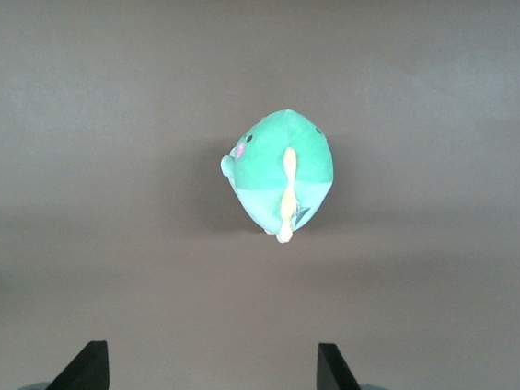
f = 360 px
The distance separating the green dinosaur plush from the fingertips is 8 in.
